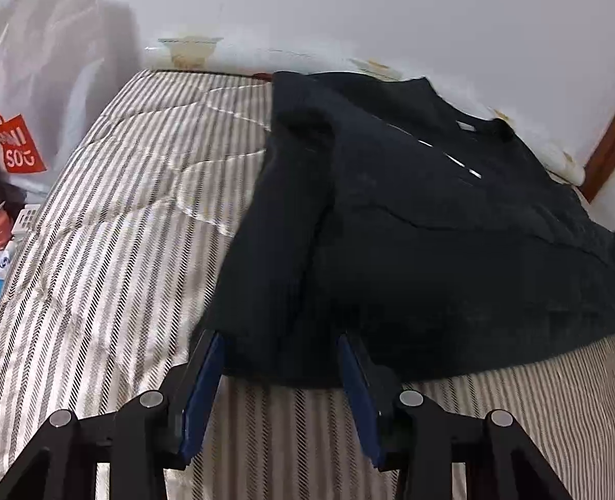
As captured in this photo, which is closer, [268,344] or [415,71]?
[268,344]

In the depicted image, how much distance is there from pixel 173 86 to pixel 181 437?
33.4 centimetres

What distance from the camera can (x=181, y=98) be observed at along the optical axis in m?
0.270

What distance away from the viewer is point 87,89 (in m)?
0.265

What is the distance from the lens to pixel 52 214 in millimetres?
152

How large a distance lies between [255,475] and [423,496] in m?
0.082

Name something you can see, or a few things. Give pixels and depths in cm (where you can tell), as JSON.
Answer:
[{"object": "black sweatshirt", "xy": [430, 230]}, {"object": "striped bed", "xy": [121, 261], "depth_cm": 14.7}, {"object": "white plastic bag", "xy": [34, 96], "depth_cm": 21.2}]

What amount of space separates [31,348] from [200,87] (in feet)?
0.970

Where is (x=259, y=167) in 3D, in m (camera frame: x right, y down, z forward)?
(-0.034, -0.060, 0.221)

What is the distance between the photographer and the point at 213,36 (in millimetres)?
312

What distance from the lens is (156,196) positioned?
182mm

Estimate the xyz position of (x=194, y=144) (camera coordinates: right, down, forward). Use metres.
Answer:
(-0.085, -0.082, 0.224)

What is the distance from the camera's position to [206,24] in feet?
0.991

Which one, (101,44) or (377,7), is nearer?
(101,44)

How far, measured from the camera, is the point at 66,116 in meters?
0.260

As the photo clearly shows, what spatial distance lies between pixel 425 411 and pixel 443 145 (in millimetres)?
296

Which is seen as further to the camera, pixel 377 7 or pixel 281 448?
pixel 377 7

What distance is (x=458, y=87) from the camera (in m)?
0.381
